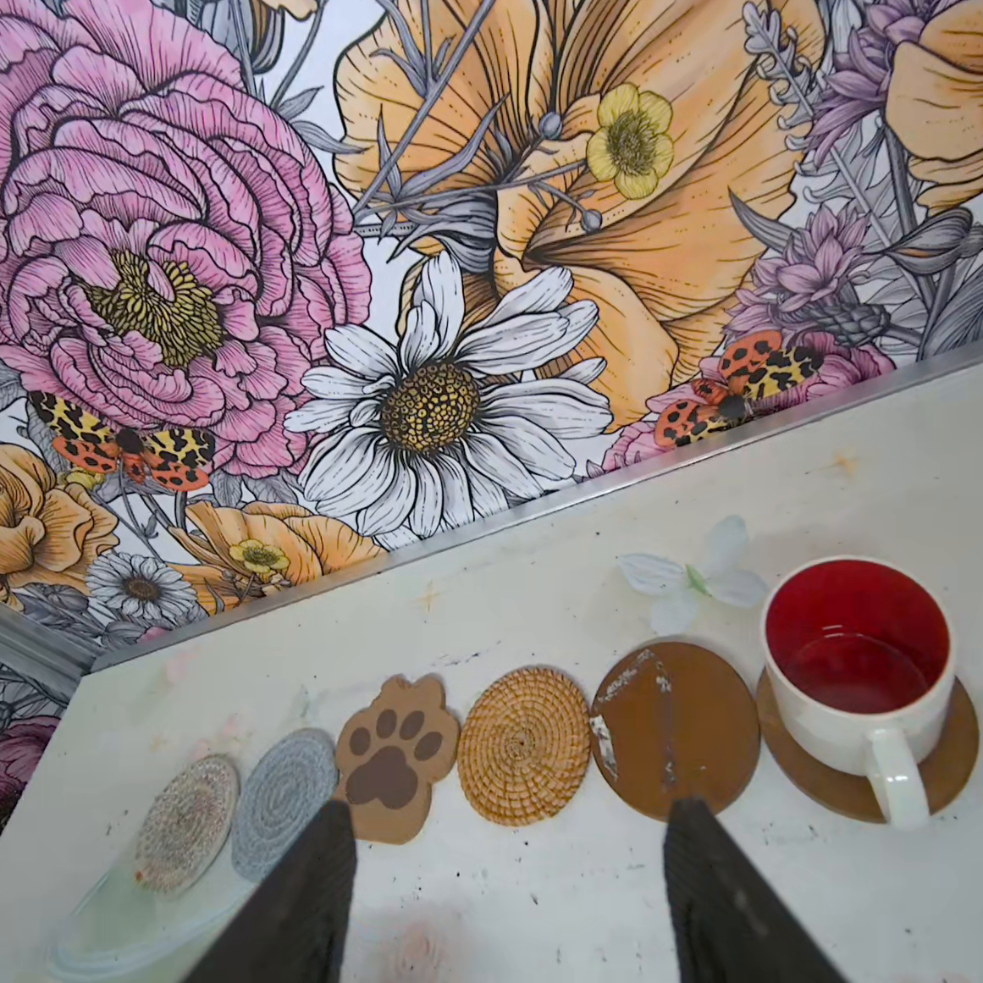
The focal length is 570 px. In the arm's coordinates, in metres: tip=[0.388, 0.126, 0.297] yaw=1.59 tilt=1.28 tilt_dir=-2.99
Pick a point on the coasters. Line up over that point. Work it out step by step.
Coasters: pixel (520, 748)
Spot straight below the gripper: below the image
Gap right in the image ≈ -0.119 m
Gap up in the image ≈ 0.144 m
Image right, in the arm's axes = (cos(yaw), sin(yaw)) = (cos(1.59), sin(1.59)) = (-0.019, 1.000)
Image up, in the arm's axes = (-sin(yaw), cos(yaw)) = (-1.000, -0.019)
Move = gap right * image right + gap up * image up = -0.119 * (-0.019, 1.000) + 0.144 * (-1.000, -0.019) = (-0.142, -0.122) m
New position = tip + move = (0.388, 0.126) + (-0.142, -0.122) = (0.246, 0.004) m
Distance to move = sqrt((-0.142)^2 + (-0.122)^2) = 0.187 m
Lined up already (within 0.02 m)? 0.187 >= 0.02, so no
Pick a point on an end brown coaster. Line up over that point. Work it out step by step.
End brown coaster: pixel (820, 788)
Spot straight below the gripper: below the image
Gap right in the image ≈ 0.066 m
Gap up in the image ≈ 0.086 m
Image right, in the arm's axes = (cos(yaw), sin(yaw)) = (cos(1.59), sin(1.59)) = (-0.019, 1.000)
Image up, in the arm's axes = (-sin(yaw), cos(yaw)) = (-1.000, -0.019)
Move = gap right * image right + gap up * image up = 0.066 * (-0.019, 1.000) + 0.086 * (-1.000, -0.019) = (-0.087, 0.064) m
New position = tip + move = (0.388, 0.126) + (-0.087, 0.064) = (0.301, 0.190) m
Distance to move = sqrt((-0.087)^2 + 0.064^2) = 0.108 m
Lined up already (within 0.02 m)? 0.108 >= 0.02, so no
